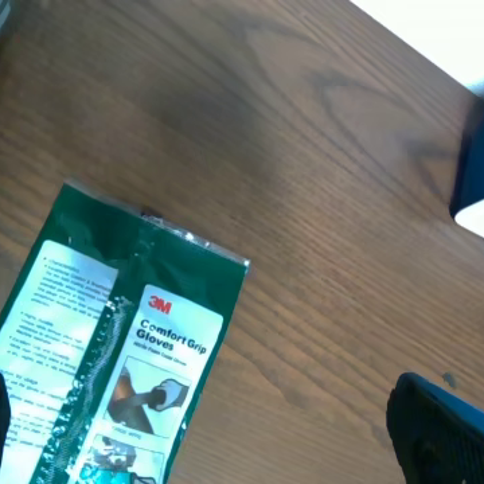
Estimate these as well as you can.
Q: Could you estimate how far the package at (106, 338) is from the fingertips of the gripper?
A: Approx. 18.1cm.
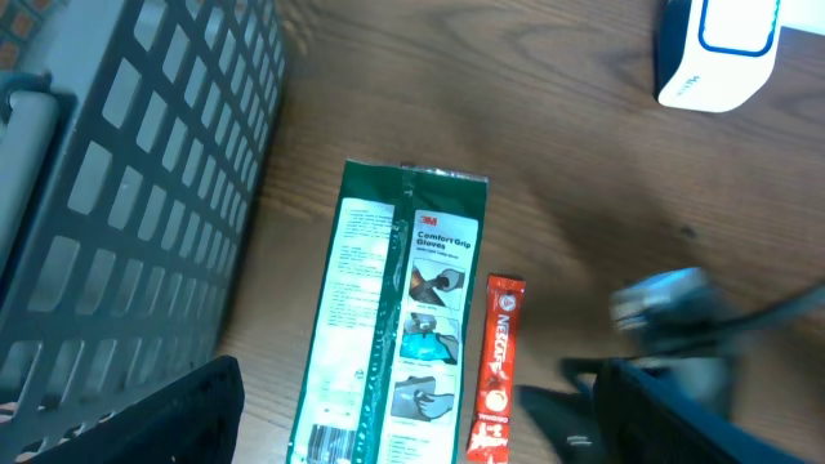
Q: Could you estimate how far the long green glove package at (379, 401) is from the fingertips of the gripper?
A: Approx. 27.0cm.
